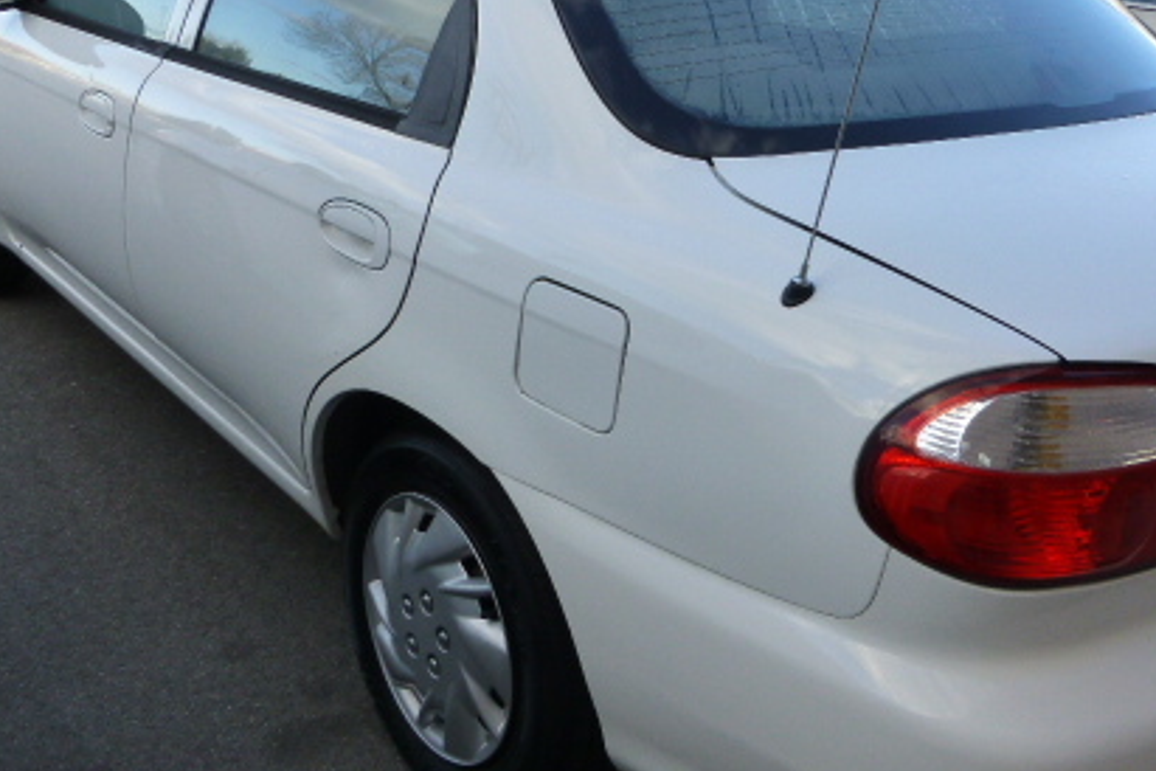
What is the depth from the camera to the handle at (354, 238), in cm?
173.9
